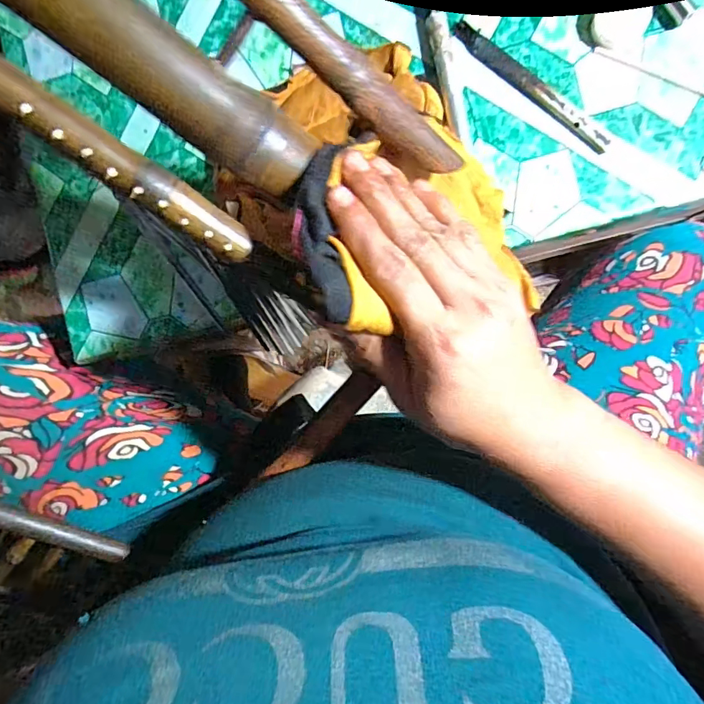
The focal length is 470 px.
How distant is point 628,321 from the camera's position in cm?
38.8

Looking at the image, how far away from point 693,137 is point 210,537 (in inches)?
15.39

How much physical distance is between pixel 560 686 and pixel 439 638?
1.59 inches

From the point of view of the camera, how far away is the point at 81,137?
187 millimetres

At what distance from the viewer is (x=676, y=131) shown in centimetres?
30.4

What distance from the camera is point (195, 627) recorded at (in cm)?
18.0

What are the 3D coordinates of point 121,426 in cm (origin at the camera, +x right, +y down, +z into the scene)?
(-18.4, 5.9, 37.4)

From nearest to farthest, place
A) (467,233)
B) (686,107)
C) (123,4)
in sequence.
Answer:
1. (123,4)
2. (467,233)
3. (686,107)

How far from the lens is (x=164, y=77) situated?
0.579 ft

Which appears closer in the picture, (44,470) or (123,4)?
(123,4)

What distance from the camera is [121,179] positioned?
7.82 inches

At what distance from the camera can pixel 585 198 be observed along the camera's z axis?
30.9cm

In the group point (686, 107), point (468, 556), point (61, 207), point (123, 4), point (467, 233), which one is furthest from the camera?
point (61, 207)

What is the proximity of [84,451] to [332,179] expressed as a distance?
0.289 meters

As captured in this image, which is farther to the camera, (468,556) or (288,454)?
(288,454)

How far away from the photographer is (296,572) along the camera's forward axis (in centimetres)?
19.9

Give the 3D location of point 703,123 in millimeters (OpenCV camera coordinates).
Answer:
(225, -146, 302)

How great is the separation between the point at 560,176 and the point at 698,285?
0.173 meters

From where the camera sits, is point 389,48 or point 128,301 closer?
point 389,48

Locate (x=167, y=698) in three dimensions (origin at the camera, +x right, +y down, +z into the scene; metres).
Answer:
(-0.062, 0.116, 0.158)

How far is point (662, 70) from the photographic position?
0.305 m

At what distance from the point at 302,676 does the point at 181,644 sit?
4.8 centimetres

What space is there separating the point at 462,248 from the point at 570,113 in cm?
16.0
